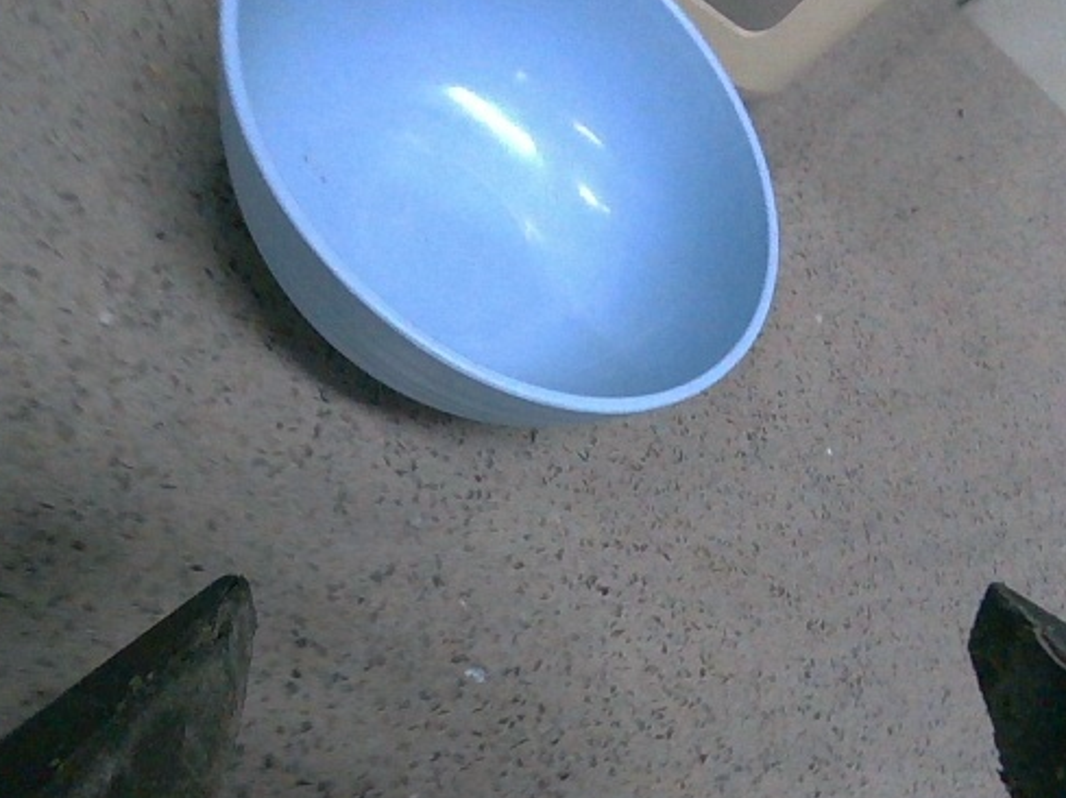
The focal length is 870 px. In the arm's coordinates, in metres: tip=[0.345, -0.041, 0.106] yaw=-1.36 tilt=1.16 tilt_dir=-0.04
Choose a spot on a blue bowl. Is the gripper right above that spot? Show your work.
Blue bowl: pixel (498, 168)
Where the gripper would land: (316, 775)
Error right in the image ≈ 0.020 m
Error up in the image ≈ 0.166 m
Image right, in the arm's axes = (cos(yaw), sin(yaw)) = (cos(-1.36), sin(-1.36)) = (0.209, -0.978)
Image up, in the arm's axes = (-sin(yaw), cos(yaw)) = (0.978, 0.209)
Move = error right * image right + error up * image up = 0.020 * (0.209, -0.978) + 0.166 * (0.978, 0.209) = (0.167, 0.015) m
New position = tip + move = (0.345, -0.041) + (0.167, 0.015) = (0.512, -0.026) m
Distance to move = sqrt(0.167^2 + 0.015^2) = 0.168 m
Lined up (within 0.02 m)? 0.168 >= 0.02, so no
